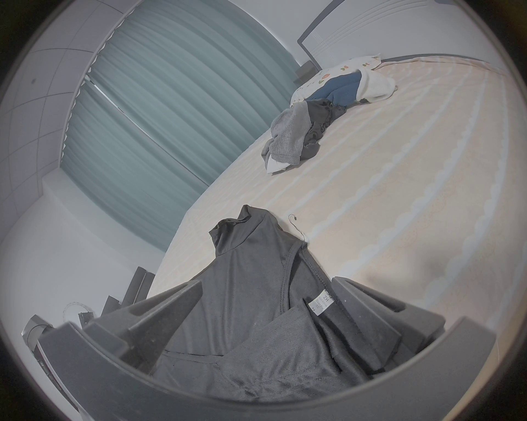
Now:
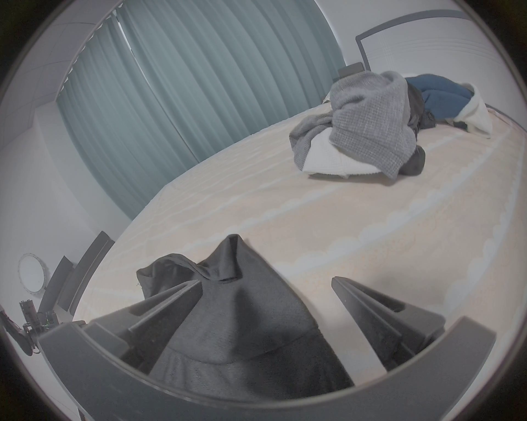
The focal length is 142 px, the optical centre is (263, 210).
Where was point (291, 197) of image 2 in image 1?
[265, 185]
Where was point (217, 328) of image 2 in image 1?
[245, 231]
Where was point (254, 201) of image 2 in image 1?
[251, 193]
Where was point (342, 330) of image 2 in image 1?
[277, 212]
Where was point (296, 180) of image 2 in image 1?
[268, 177]
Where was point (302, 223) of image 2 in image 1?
[268, 193]
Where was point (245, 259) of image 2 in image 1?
[251, 210]
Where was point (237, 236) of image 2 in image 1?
[246, 205]
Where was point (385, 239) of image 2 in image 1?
[291, 186]
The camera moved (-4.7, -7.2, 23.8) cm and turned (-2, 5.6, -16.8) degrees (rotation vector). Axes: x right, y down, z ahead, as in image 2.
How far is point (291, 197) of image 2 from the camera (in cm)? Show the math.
In image 1: (265, 185)
Lens distortion: small
Without the rotation = (265, 185) rotated by (2, -5.6, 16.8) degrees = (259, 180)
Disparity in x = 259 − 291 = -32 px
Pixels from centre = 259 − 263 = -4 px
Depth = (focal length × move right − pixels from centre × move ahead) ÷ disparity = (142 × (-4.7) − (-4) × 23.8) ÷ (-32) = (-667.4 − (-95.2)) ÷ (-32) = -572.2 ÷ (-32) = 17.9 cm
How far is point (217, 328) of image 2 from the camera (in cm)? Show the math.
In image 1: (245, 231)
Lens distortion: too large to triangulate
Depth by eye ≈ 8.7 cm
